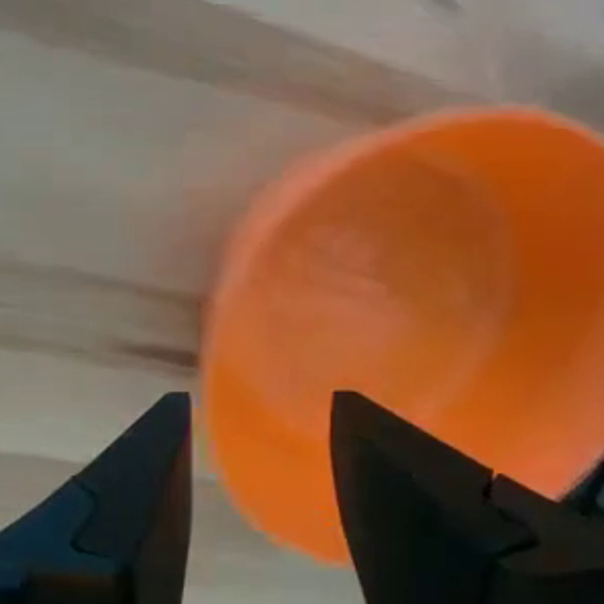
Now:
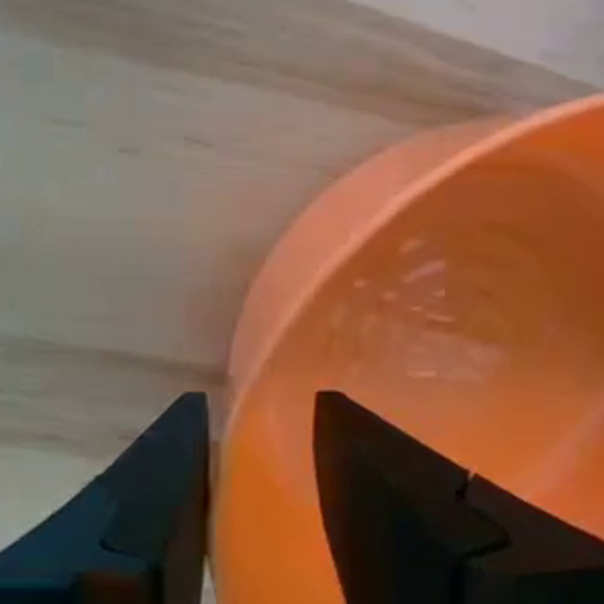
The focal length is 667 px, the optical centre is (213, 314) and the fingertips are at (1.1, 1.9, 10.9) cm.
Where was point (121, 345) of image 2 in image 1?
[125, 276]
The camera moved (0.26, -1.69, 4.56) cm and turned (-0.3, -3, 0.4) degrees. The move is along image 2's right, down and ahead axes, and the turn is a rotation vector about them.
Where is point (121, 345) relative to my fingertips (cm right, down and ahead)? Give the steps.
In image 1: (125, 276)
Lens distortion: small
Corrected for the turn = (125, 276) rotated by (0.3, 3, -0.4) degrees = (160, 273)
Parallax in y = 273 − 345 = -72 px
Pixels from centre = 273 − 314 = -41 px
Depth = (focal length × move down − pixels from centre × move ahead) ÷ parallax = (667 × (-1.69) − (-41) × 4.56) ÷ (-72) = (-1127.23 − (-186.96)) ÷ (-72) = -940.27 ÷ (-72) = 13.1 cm
Right of the camera = (x − centre x) × depth ÷ focal length = (121 − 213) × 13.1 ÷ 667 = -1.8 cm
Down from the camera = (y − centre y) × depth ÷ focal length = (345 − 314) × 13.1 ÷ 667 = 0.6 cm
Offset = (right, down, depth) − fingertips = (-1.8, 0.6, 13.1) − (1.1, 1.9, 10.9) = (-2.9, -1.3, 2.2) cm
Would closing now pinch that exact spot? no
